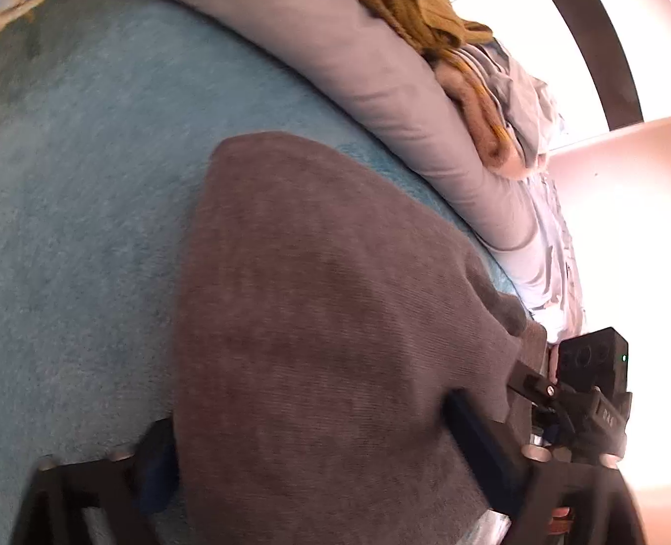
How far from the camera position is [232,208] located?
0.10 meters

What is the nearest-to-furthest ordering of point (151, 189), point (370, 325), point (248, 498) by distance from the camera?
point (248, 498)
point (370, 325)
point (151, 189)

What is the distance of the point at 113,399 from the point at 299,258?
10.4 centimetres

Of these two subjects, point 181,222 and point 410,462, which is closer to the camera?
point 410,462

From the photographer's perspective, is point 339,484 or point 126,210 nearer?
point 339,484

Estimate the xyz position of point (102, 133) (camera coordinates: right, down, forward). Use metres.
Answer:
(-0.125, -0.080, 0.117)

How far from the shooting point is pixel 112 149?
121mm

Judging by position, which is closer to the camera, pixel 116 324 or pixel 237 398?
pixel 237 398

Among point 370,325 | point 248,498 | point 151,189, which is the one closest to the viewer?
point 248,498

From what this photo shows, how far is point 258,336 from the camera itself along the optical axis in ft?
0.27

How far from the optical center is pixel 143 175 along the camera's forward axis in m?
0.13

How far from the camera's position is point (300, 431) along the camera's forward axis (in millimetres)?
78

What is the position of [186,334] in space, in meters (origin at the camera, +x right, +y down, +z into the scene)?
(-0.043, 0.017, 0.079)

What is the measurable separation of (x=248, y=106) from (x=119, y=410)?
0.663 ft

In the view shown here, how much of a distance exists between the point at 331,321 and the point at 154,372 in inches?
3.48

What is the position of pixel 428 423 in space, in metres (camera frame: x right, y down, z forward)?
(0.034, 0.054, 0.098)

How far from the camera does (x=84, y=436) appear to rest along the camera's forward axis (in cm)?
8.4

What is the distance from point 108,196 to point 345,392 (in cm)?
14.1

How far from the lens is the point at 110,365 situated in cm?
10.2

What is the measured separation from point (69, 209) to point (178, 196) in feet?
0.20

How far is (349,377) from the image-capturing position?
0.09 meters

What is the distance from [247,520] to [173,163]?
16.8 cm

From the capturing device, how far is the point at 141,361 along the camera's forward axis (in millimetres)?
112
